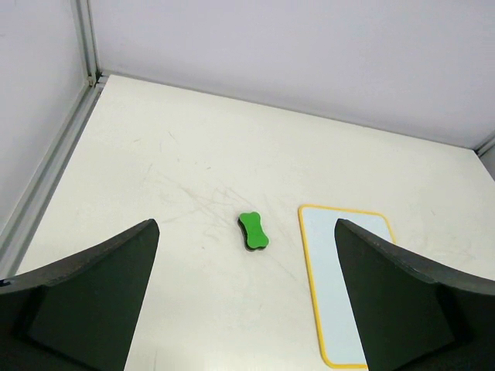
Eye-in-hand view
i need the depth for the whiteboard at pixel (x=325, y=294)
roughly 52.4 centimetres
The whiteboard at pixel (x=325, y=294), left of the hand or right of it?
right
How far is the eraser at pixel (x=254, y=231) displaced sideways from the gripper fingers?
right by 1.0 centimetres
